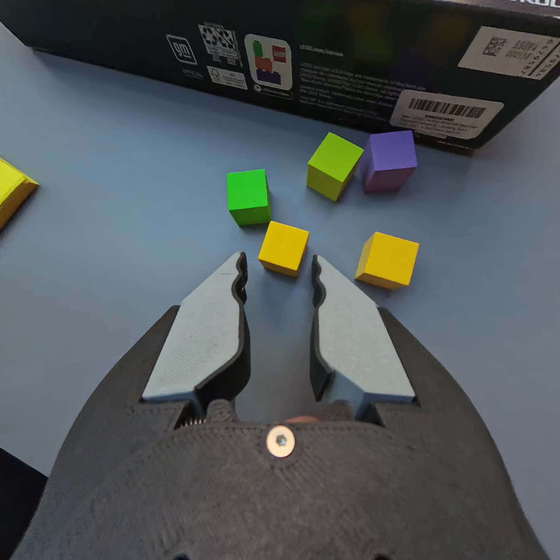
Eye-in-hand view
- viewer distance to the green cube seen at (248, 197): 14.6 cm
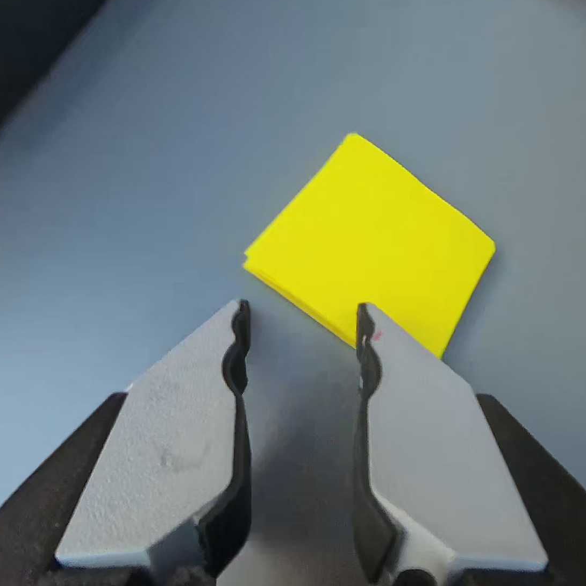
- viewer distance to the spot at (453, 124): 22.5 cm
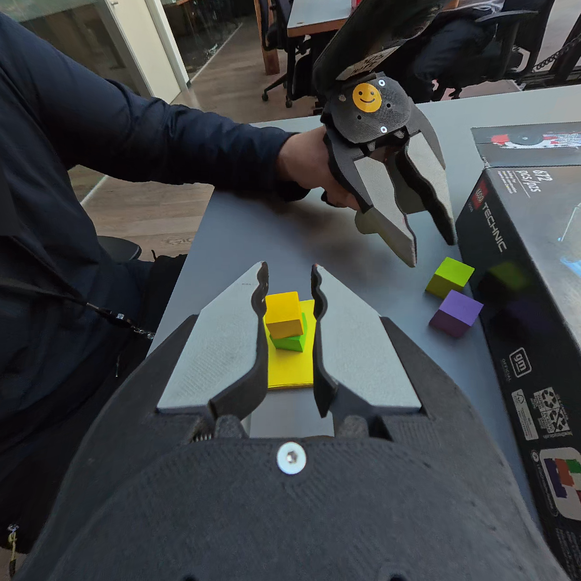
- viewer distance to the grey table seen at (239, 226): 33.0 cm
